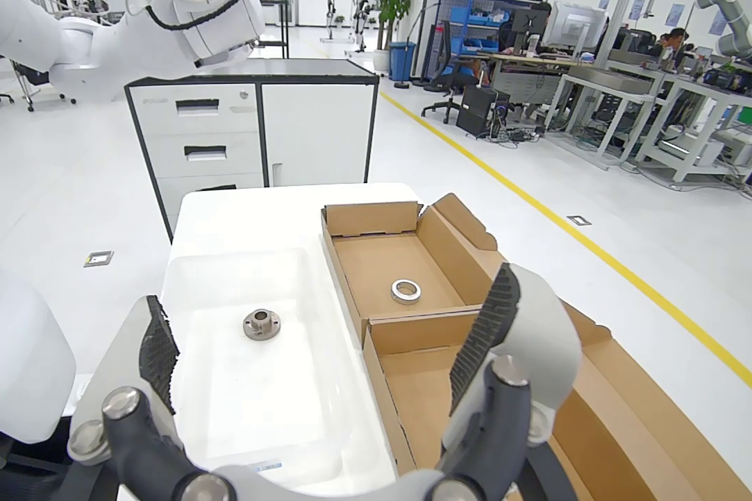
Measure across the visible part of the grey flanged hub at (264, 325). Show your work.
Actual size ≈ 5.5 cm
Edge pixels: (243, 325), (280, 325)
Apparent size = 280 − 243 = 37 px
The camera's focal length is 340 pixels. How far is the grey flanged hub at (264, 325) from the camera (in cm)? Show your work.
Distance from the camera = focal length × actual size ÷ apparent size = 340 × 5.5 ÷ 37 = 50.5 cm
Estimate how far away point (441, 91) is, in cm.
480.0
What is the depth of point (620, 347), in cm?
54.4
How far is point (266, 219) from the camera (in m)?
0.753
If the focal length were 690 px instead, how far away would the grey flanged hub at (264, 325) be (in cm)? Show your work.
Distance from the camera = focal length × actual size ÷ apparent size = 690 × 5.5 ÷ 37 = 102.6 cm
